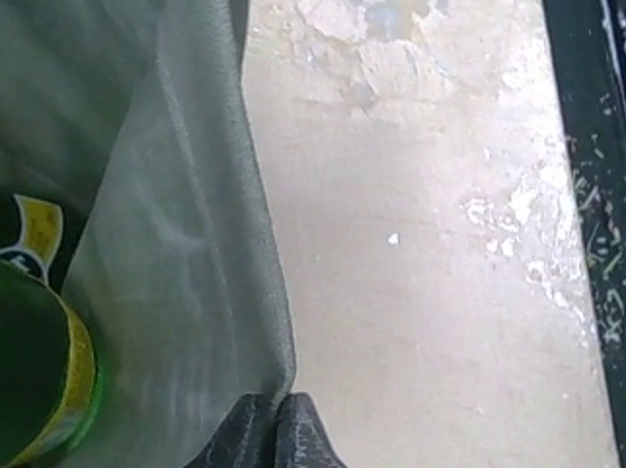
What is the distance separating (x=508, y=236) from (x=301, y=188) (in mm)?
112

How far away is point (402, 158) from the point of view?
410 millimetres

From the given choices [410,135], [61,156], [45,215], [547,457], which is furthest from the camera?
[410,135]

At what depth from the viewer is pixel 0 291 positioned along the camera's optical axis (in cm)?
20.7

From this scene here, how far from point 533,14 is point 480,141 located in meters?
0.080

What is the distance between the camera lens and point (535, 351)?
1.260 feet

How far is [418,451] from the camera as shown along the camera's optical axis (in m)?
0.375

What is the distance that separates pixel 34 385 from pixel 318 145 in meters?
0.237

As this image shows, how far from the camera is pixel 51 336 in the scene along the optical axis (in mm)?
217

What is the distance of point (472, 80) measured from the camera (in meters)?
0.418

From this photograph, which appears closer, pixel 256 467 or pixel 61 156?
pixel 256 467

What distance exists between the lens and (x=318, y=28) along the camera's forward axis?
428 mm

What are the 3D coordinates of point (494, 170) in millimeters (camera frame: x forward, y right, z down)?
(407, 97, -33)

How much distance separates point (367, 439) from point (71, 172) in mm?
192

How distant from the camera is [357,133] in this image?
41.4cm

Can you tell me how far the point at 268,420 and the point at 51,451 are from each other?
0.142m

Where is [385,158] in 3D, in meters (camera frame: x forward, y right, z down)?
(0.410, 0.039, -0.040)

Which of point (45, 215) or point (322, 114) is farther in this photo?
point (322, 114)

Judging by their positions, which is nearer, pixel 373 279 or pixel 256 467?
pixel 256 467

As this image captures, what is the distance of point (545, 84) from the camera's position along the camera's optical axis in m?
0.416

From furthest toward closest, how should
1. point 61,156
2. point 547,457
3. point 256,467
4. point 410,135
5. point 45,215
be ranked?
1. point 410,135
2. point 547,457
3. point 61,156
4. point 45,215
5. point 256,467

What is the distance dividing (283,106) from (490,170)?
11.7 cm

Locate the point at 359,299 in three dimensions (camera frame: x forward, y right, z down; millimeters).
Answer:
(394, 24, 34)
